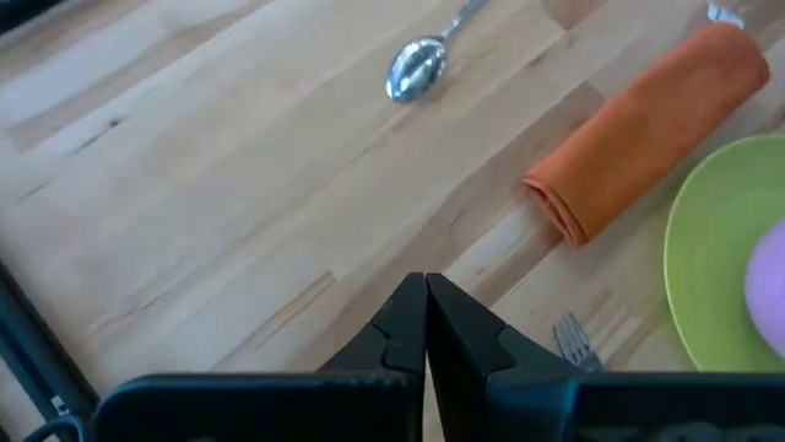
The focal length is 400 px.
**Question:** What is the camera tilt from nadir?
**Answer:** 12°

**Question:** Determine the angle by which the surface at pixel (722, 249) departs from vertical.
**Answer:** 89°

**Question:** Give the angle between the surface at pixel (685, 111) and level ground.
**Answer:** 1°

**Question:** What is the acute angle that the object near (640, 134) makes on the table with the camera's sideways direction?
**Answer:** 39°

